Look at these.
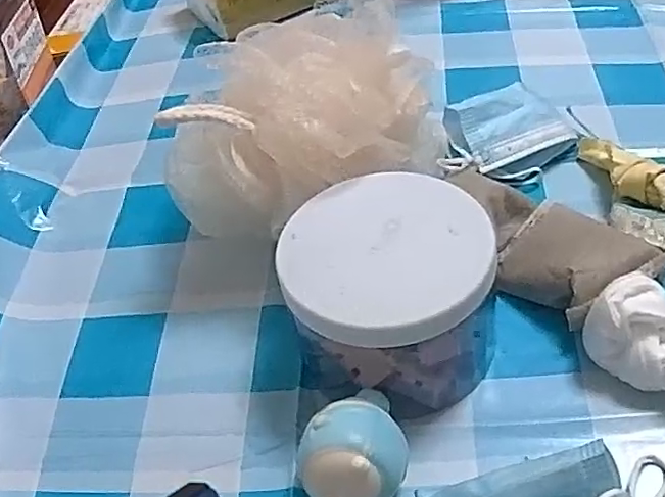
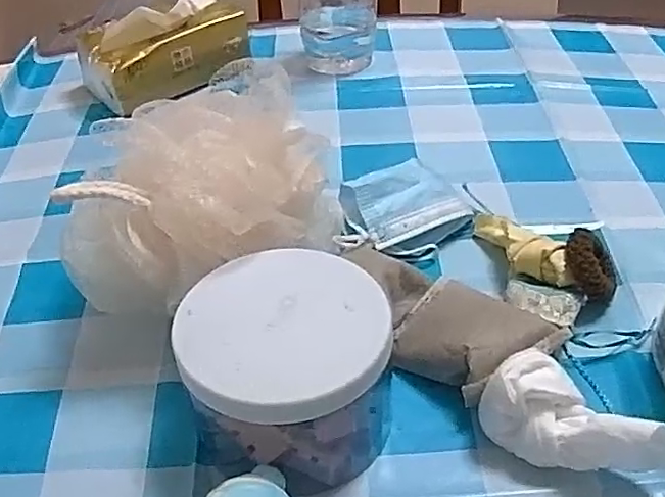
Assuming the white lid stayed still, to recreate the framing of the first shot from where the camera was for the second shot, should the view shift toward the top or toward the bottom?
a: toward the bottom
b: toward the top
a
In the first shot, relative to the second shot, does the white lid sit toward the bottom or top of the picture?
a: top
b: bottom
a
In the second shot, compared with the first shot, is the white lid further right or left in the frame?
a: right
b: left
b
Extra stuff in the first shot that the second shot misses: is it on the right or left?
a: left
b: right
a
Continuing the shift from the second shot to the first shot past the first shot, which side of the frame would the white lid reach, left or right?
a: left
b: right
b
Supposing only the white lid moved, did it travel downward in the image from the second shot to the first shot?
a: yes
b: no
b
